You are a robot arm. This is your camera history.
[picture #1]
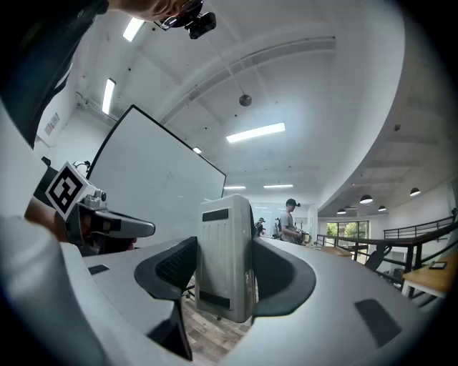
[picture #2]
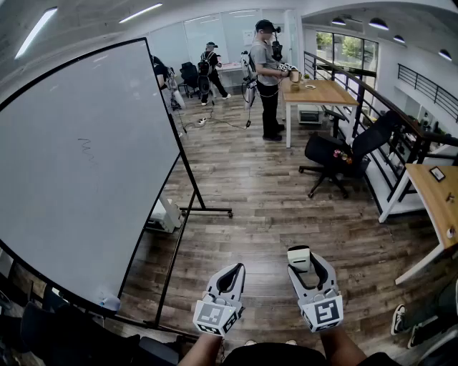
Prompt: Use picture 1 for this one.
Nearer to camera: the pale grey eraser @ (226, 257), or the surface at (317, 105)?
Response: Pretty sure it's the pale grey eraser @ (226, 257).

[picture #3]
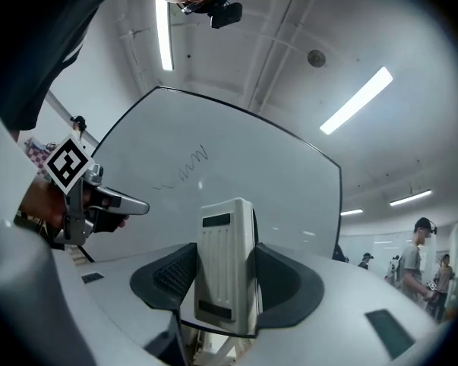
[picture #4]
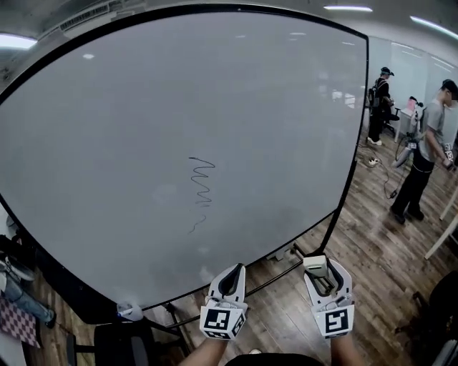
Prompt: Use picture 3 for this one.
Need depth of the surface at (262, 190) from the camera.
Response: It's roughly 0.40 m from the lens.

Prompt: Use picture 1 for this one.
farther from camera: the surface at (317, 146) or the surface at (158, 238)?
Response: The surface at (317, 146) sits farther back.

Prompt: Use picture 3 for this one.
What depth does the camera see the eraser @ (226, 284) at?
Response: That's 0.07 m.

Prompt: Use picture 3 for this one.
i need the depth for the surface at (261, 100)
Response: Somewhere near 1.90 m.

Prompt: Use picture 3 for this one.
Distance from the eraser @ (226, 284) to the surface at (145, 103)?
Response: That's roughly 0.80 m.

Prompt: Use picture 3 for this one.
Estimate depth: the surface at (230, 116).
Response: That's 0.51 m.

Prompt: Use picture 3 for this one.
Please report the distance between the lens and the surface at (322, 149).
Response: Around 2.29 m.

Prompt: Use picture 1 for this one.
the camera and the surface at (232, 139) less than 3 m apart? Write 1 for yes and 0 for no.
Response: 1

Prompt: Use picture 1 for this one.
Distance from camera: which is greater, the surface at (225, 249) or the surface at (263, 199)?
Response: The surface at (263, 199) is further away.

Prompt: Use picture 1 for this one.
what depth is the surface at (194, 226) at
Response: Roughly 0.97 m.

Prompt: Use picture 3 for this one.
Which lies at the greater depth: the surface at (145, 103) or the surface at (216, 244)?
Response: The more distant is the surface at (145, 103).

